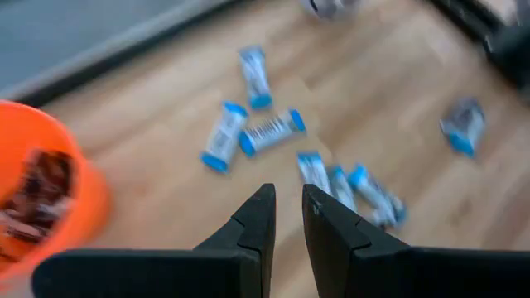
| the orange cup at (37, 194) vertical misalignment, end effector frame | Down by 8.2 centimetres |
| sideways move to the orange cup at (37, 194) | Left by 25.0 centimetres |
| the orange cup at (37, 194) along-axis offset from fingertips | 14.7 centimetres |
